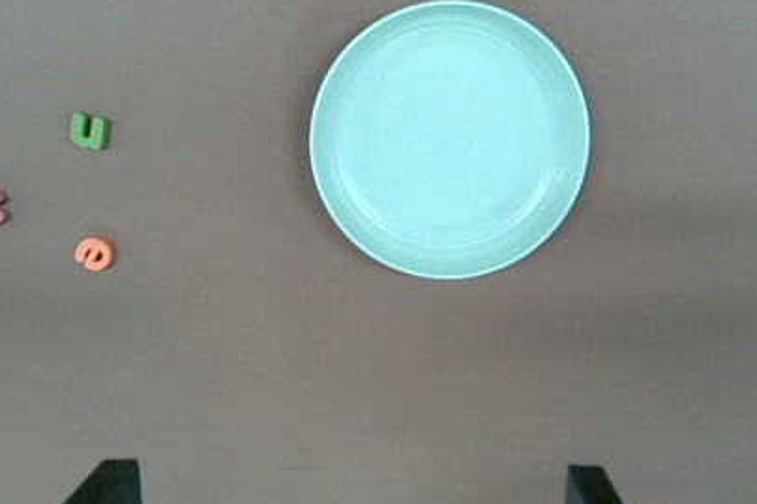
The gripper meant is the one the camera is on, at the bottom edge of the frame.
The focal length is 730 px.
(1) How should I move, left or right, to get my gripper in line with the blue plate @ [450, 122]?
Solution: right
(2) In the direction the fingers point, how far is the blue plate ahead of the jaws, in cm? A rough figure will do. Digits only.
Solution: 38
